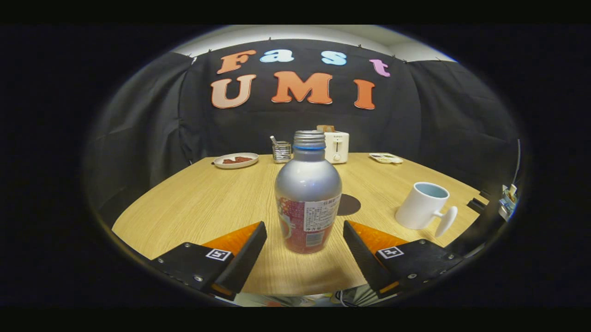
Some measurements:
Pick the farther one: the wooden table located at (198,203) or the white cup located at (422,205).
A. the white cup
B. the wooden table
B

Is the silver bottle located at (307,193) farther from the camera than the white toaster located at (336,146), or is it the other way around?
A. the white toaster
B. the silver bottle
A

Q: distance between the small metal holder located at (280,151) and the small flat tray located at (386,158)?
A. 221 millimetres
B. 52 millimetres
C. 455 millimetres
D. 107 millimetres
C

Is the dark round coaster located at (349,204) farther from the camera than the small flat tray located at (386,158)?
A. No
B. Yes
A

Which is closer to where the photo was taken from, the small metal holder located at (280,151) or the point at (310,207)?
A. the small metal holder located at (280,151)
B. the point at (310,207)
B

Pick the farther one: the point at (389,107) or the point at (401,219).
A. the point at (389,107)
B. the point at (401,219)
A

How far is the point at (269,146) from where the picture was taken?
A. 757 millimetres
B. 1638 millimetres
A

